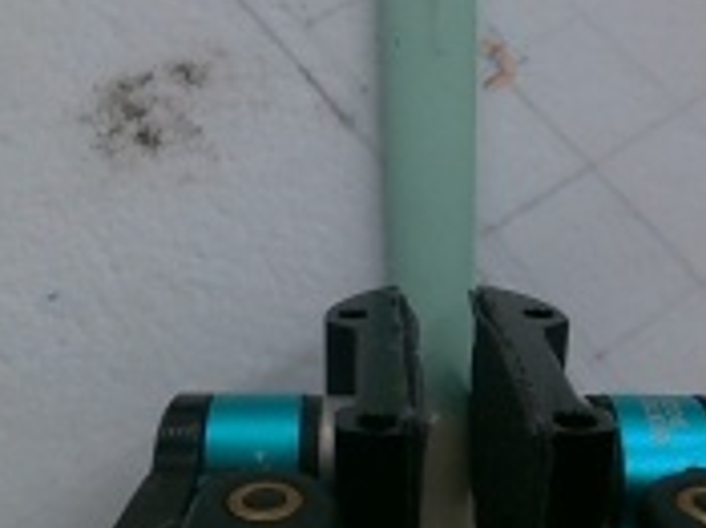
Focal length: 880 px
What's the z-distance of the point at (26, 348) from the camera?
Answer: 12.0 centimeters
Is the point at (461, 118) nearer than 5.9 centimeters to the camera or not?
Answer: No
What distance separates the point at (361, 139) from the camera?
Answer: 13.7 centimeters
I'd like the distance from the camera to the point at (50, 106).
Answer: 14.0 centimeters
